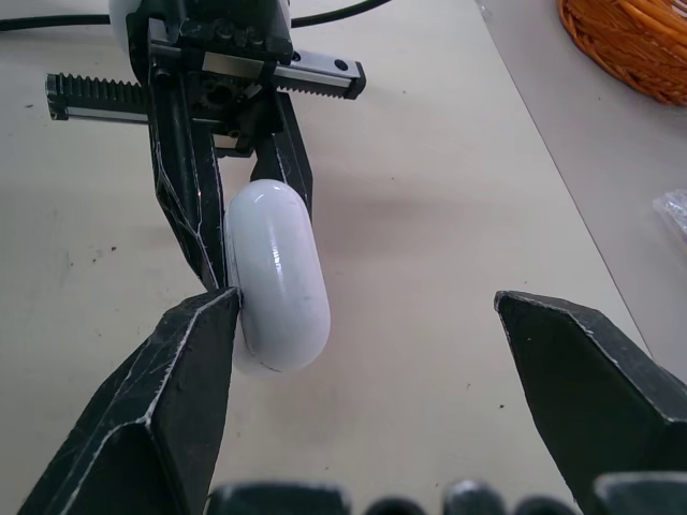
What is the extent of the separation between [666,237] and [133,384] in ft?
1.25

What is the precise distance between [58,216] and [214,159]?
0.12 m

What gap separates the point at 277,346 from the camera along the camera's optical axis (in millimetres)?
104

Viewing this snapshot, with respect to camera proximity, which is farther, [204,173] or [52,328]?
[52,328]

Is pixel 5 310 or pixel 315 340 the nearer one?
pixel 315 340

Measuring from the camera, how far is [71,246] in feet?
0.63

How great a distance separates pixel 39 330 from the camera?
17.2 centimetres

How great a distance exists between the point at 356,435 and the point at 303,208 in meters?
0.12

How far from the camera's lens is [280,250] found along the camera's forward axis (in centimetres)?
10.5

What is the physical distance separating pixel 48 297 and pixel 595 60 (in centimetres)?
47.7

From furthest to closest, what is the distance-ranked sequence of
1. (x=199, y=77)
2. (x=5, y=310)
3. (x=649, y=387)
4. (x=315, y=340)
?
(x=5, y=310)
(x=199, y=77)
(x=315, y=340)
(x=649, y=387)

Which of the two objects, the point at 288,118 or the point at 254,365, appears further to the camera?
the point at 288,118

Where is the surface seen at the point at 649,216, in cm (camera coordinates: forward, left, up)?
(32.5, -23.9, 3.3)

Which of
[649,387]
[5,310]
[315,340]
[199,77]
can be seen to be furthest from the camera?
[5,310]

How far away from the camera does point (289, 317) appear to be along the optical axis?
0.10m

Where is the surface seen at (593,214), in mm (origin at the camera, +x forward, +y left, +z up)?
(308, -183, 33)

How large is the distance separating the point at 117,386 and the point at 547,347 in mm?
77

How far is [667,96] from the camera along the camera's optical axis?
1.301 ft

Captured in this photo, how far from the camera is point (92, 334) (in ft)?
0.58

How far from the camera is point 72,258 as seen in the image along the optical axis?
0.19 m

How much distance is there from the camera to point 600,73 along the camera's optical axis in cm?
40.1

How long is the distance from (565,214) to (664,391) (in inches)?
10.58

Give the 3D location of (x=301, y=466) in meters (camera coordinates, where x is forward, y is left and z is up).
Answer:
(0.176, 0.019, -0.088)
